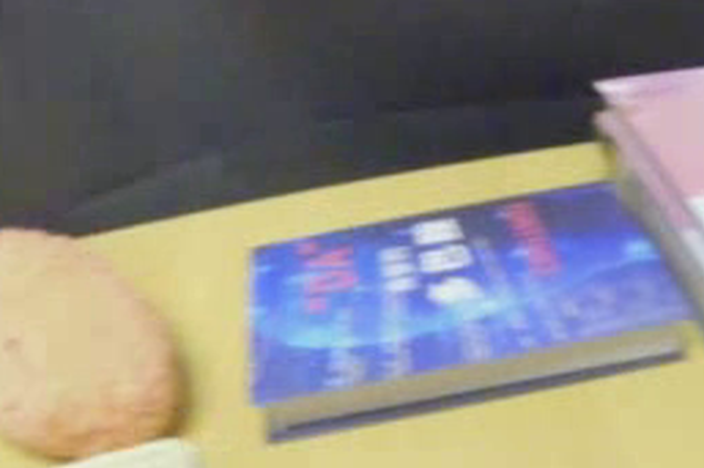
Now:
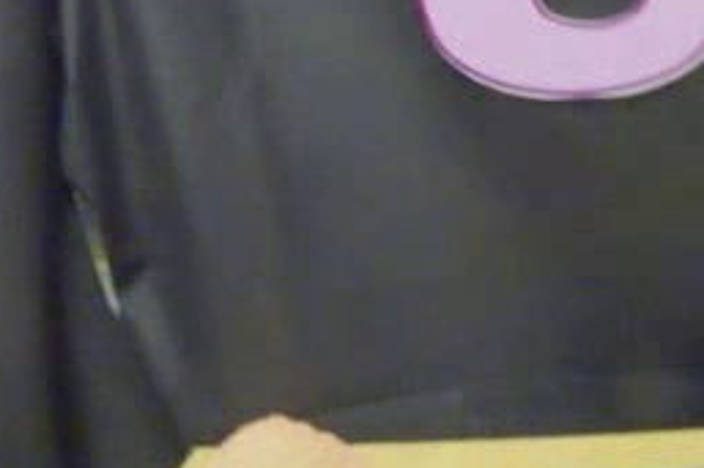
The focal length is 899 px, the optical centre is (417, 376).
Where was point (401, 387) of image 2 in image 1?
[156, 163]
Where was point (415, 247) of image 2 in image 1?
[135, 31]
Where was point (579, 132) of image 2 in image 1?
out of view
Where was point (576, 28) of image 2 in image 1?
out of view
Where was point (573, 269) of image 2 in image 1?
[300, 29]
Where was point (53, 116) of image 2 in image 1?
out of view
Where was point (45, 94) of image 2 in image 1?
out of view
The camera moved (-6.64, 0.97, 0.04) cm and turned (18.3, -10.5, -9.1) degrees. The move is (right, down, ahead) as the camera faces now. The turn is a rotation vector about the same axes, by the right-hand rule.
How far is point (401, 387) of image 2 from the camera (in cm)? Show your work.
Same point in image 1: (156, 163)
Lens distortion: too large to triangulate
Depth by eye ~ 88.5 cm
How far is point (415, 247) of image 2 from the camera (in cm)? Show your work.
Same point in image 1: (135, 31)
Lens distortion: too large to triangulate
Depth by eye ~ 82.7 cm
